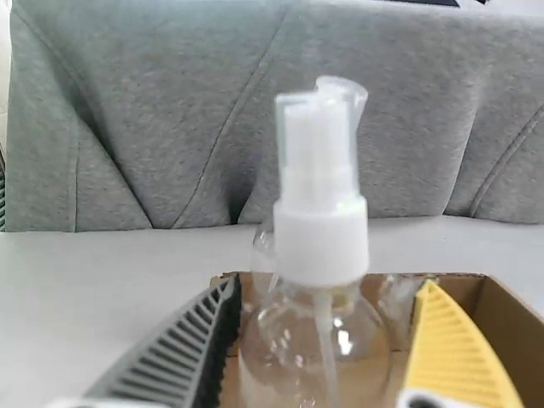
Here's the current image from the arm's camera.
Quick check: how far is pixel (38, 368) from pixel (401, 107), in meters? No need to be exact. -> 0.37 m.
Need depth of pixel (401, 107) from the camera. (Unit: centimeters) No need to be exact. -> 38 cm.
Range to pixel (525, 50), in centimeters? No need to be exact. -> 35 cm.
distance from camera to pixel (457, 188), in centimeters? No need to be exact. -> 45 cm.
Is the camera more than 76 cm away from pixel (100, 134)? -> No.
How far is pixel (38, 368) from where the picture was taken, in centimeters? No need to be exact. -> 26 cm.
